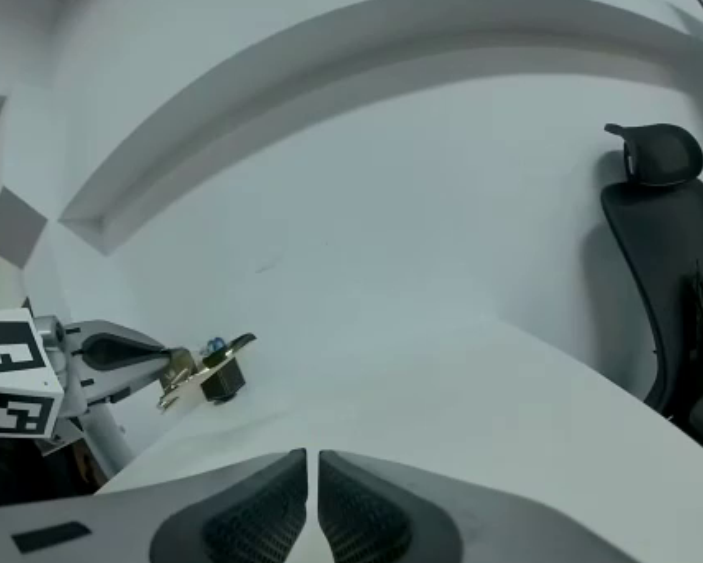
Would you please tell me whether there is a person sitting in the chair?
No, the visible part of the chair is empty.
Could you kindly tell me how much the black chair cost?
I'm sorry, but the chair's price can't be told from this photo.
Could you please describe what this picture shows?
A wrist or gripper camera looks over a plain white surface, with dark-tipped gripper fingers at the bottom, another gripper with black-and-white square markers holding a small metallic and black object on the left, and a black office chair on the right.
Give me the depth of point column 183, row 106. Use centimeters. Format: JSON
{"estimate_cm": 48.8}
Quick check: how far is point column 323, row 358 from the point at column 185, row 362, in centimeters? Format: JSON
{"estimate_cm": 42.4}
